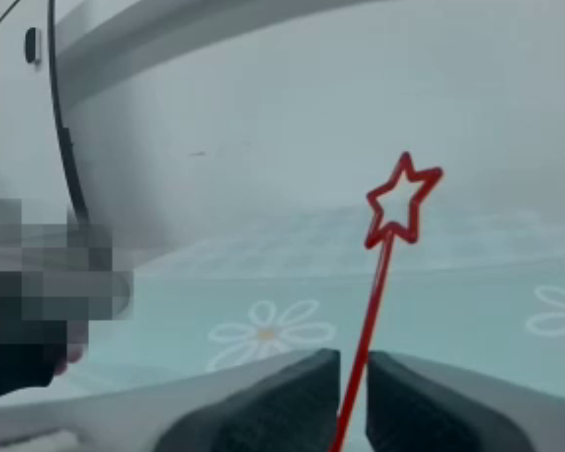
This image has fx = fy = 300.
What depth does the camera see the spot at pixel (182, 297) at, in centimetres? around 51.5 centimetres
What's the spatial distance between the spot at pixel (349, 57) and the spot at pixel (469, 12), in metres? around 0.360 metres
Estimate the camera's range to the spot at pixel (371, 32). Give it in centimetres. around 69.1 centimetres
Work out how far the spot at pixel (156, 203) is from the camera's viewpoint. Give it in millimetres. around 1169 millimetres
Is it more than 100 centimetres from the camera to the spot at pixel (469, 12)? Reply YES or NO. NO
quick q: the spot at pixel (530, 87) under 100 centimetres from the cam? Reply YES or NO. YES
